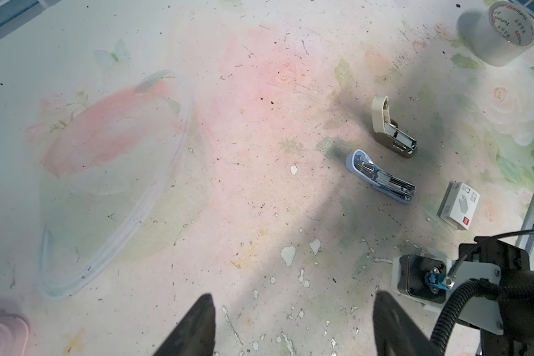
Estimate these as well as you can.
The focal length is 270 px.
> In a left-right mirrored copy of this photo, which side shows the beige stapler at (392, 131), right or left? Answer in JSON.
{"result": "left"}
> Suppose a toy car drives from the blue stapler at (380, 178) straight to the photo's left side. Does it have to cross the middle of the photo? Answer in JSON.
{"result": "yes"}
